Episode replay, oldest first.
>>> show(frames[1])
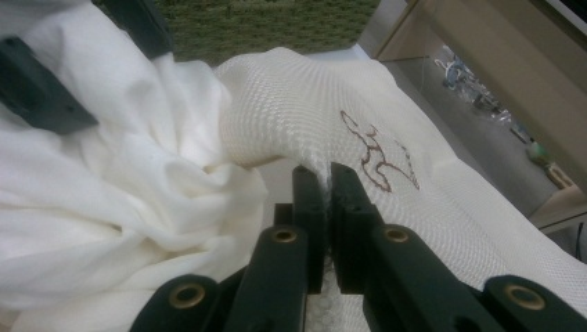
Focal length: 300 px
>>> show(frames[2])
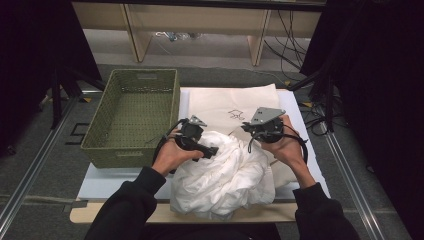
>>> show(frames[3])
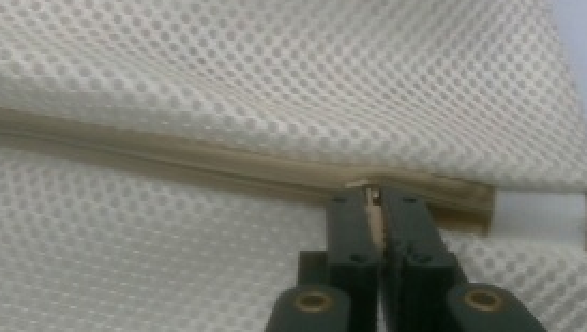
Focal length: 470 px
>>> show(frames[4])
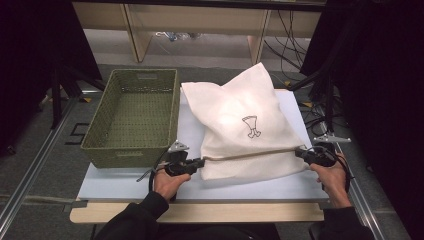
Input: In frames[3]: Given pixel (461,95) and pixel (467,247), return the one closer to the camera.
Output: Pixel (467,247)
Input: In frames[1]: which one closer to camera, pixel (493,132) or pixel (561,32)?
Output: Pixel (561,32)
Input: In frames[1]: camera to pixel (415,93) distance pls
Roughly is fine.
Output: 6 feet
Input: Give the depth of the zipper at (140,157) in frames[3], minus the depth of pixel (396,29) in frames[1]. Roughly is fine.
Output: -5 feet
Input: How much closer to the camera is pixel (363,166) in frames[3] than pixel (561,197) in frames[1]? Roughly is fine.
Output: 5 feet
